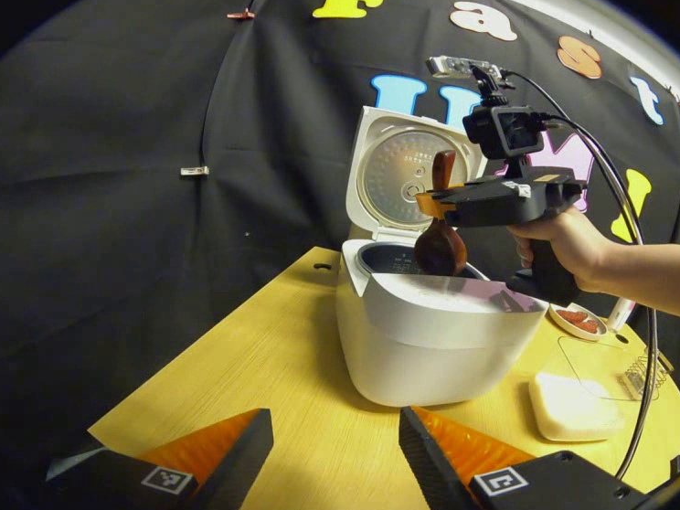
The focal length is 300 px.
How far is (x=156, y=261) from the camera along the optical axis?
73.4 cm

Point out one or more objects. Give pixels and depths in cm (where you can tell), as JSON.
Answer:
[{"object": "white rice cooker", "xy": [422, 349], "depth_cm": 27.2}, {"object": "white rectangular container", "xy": [573, 406]}, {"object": "brown wooden spoon", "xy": [440, 249]}, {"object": "clear wire holder", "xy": [636, 375]}]

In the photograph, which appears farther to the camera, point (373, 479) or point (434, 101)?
point (434, 101)

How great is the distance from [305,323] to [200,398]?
0.788 ft

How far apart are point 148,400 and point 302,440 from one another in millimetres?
189

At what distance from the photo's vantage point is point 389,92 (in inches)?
29.70

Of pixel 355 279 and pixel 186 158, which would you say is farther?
pixel 186 158

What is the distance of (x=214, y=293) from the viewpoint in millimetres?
924

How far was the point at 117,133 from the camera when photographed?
499mm

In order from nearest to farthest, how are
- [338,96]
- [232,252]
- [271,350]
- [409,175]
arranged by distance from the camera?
[271,350] → [409,175] → [338,96] → [232,252]

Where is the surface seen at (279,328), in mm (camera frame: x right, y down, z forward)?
(-99, 135, 453)

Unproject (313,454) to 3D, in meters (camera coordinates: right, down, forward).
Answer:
(-0.026, 0.233, 0.235)

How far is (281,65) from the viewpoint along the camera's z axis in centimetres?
74.8

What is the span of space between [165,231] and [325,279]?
0.50 meters

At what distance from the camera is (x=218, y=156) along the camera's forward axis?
0.83m

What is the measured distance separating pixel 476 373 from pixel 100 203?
0.83 m

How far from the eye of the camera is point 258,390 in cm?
31.2

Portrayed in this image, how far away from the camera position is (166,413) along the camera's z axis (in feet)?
0.78
